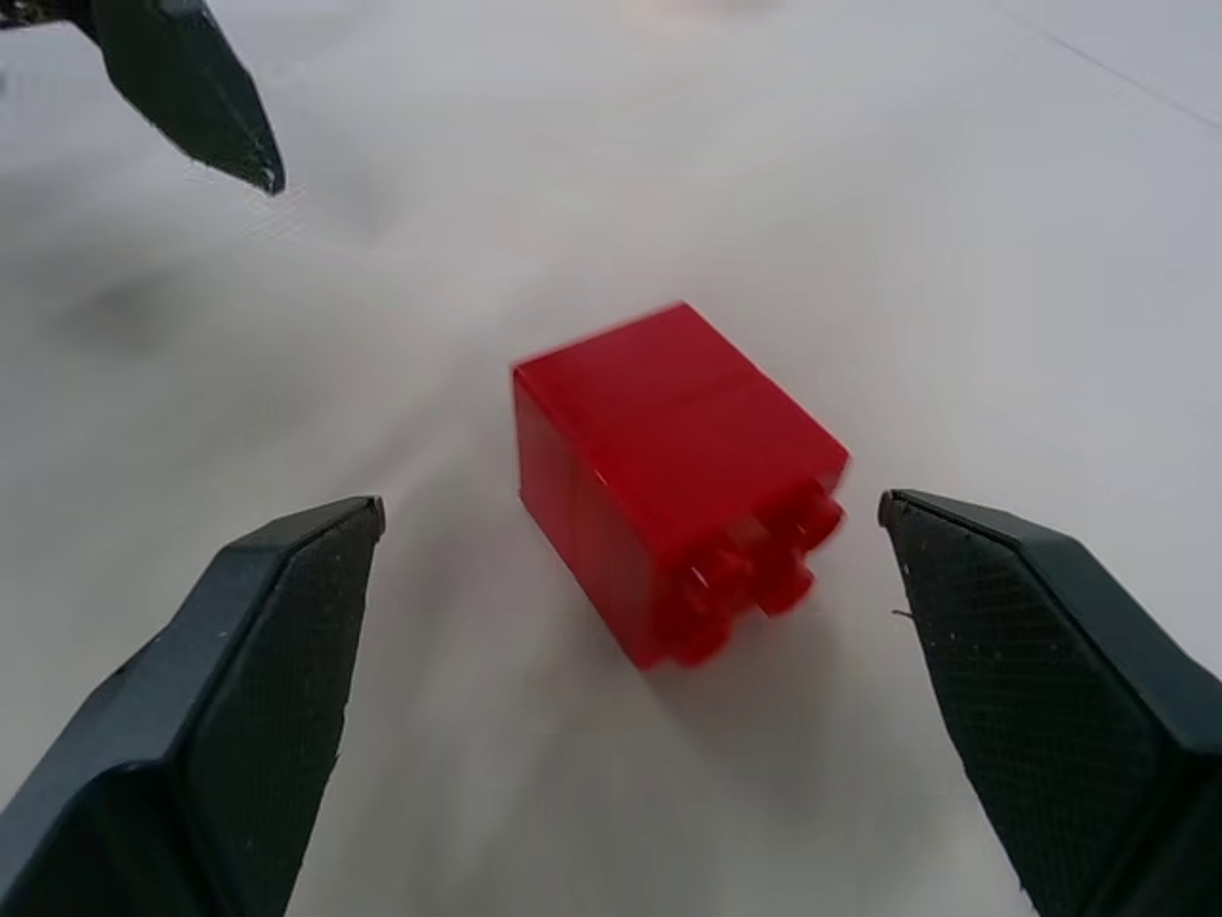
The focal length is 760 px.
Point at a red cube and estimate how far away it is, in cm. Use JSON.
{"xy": [680, 482], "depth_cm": 10.2}
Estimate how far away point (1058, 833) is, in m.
0.067
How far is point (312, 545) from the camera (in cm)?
7.9
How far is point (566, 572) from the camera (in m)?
0.128
